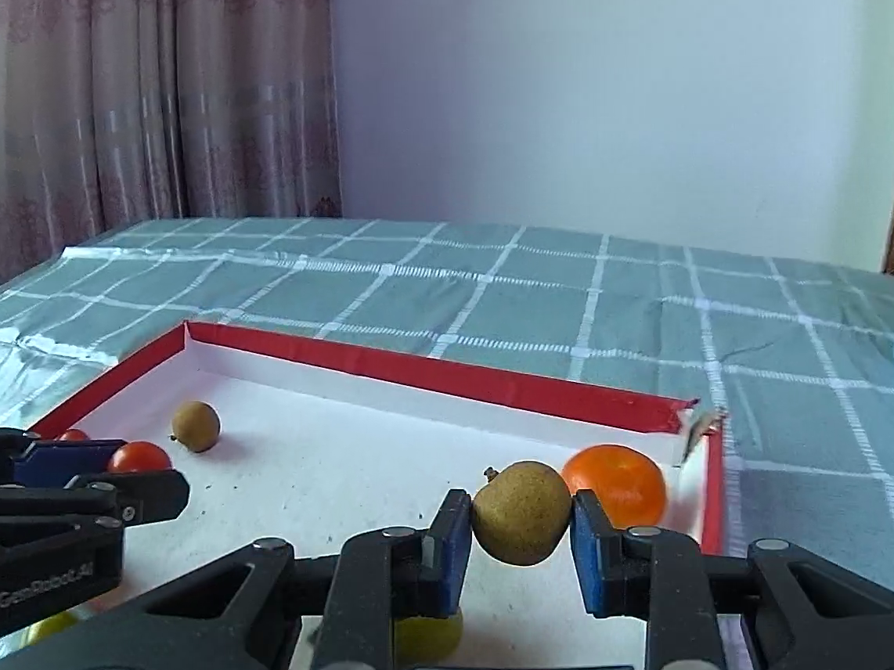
Operator: A sideways reach starts at the green fruit located at (x=524, y=505) and ends at the cherry tomato located at (x=141, y=455). Which image direction is that, left or right?
(A) left
(B) right
Robot: A
Operator: If the camera focused exactly on the orange fruit located at (x=628, y=484), would the green fruit located at (x=524, y=505) be blurred because it lies in front of the focus or behind the focus?
(A) behind the focus
(B) in front of the focus
Robot: B
Operator: Hit the cherry tomato located at (x=141, y=455) from its left side, as seen in the image: would it move toward the picture's middle?
(A) yes
(B) no
Robot: A
Operator: Should the photographer's focus distance for the orange fruit located at (x=628, y=484) be set nearer or farther compared with that for the green fruit located at (x=524, y=505)?
(A) farther
(B) nearer
Robot: A
